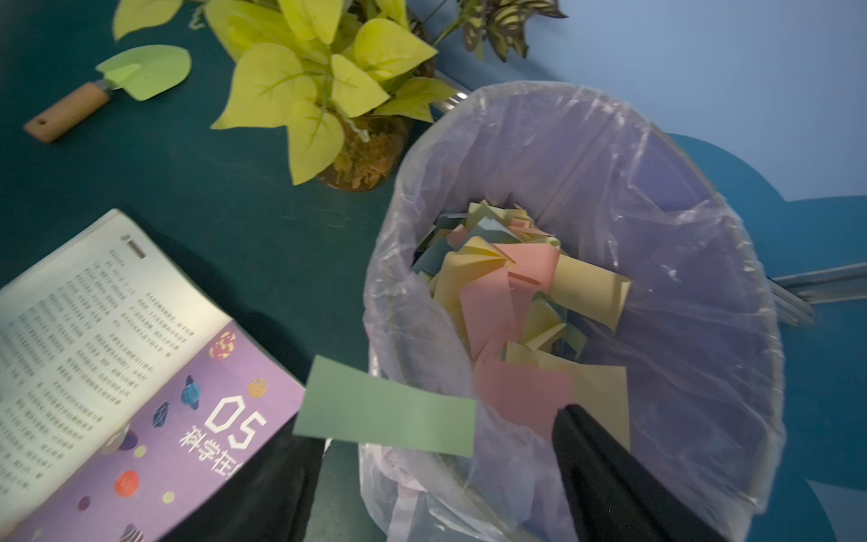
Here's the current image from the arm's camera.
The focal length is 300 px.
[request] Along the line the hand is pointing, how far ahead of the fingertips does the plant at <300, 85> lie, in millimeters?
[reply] 155 mm ahead.
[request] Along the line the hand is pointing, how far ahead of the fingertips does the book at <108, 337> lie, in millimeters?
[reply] 182 mm ahead.
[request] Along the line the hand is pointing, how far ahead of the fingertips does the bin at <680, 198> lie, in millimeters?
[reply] 158 mm ahead.
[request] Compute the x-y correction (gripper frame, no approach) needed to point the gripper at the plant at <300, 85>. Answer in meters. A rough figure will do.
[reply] The gripper should go 0.09 m left and 0.09 m up.
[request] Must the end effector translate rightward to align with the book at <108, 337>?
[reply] No
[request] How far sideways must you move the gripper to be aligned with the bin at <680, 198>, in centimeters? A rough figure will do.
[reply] 18 cm right.
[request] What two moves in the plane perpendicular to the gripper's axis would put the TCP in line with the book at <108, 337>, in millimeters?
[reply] The alignment correction needed for the book at <108, 337> in the tool frame is 339 mm left and 120 mm down.
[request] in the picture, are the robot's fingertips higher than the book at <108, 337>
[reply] No.
